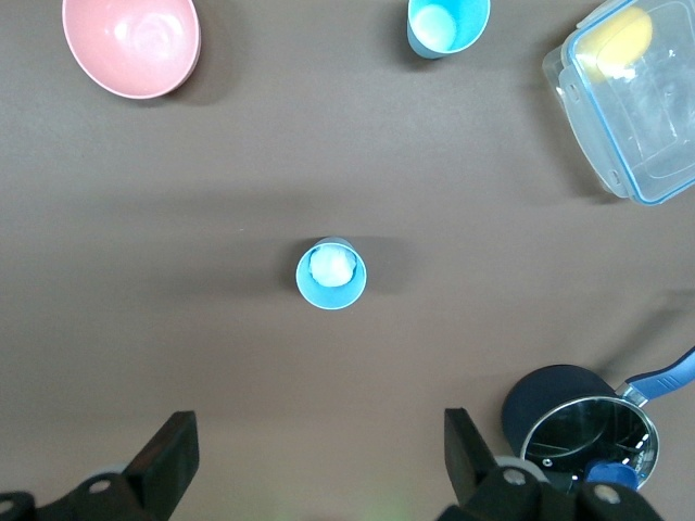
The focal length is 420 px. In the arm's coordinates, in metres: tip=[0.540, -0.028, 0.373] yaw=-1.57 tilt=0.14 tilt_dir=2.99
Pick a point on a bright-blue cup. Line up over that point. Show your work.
Bright-blue cup: at (442, 26)
Going straight down, the gripper lands at: (344, 233)
Gap right in the picture: about 0.110 m
Gap up in the picture: about 0.232 m
Picture right, in the arm's axes = (cos(yaw), sin(yaw)) = (cos(-1.57), sin(-1.57)) = (0.001, -1.000)
Picture up, in the arm's axes = (-sin(yaw), cos(yaw)) = (1.000, 0.001)
Move = gap right * picture right + gap up * picture up = 0.110 * (0.001, -1.000) + 0.232 * (1.000, 0.001) = (0.232, -0.110) m
Goal = tip + move = (0.540, -0.028) + (0.232, -0.110) = (0.772, -0.138) m
Length of the move = sqrt(0.232^2 + (-0.110)^2) = 0.257 m
Lined up already (within 0.02 m)? 0.257 >= 0.02, so no
